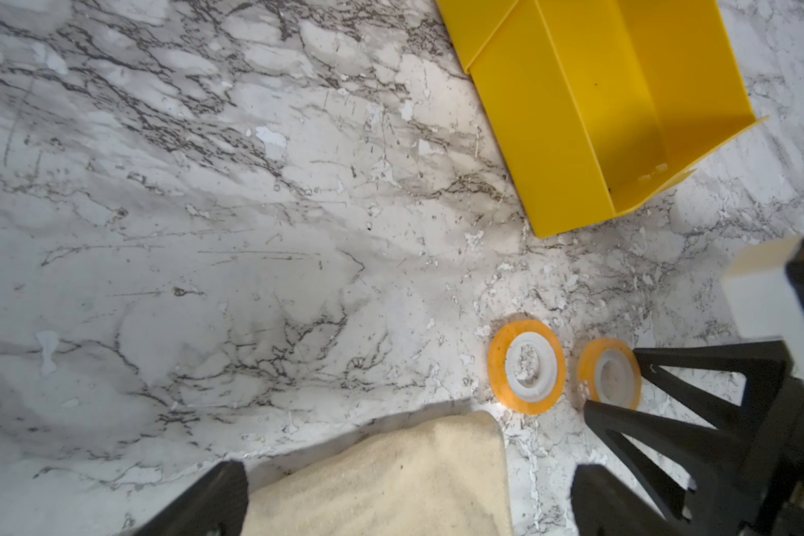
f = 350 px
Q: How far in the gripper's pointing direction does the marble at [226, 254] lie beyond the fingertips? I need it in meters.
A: approximately 0.091 m
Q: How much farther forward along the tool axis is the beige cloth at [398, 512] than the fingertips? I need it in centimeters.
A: approximately 4.4 cm
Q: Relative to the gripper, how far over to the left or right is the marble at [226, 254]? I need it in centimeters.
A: left by 8.7 cm
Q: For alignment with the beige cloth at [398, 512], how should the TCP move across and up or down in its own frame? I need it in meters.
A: left by 0.005 m and down by 0.085 m
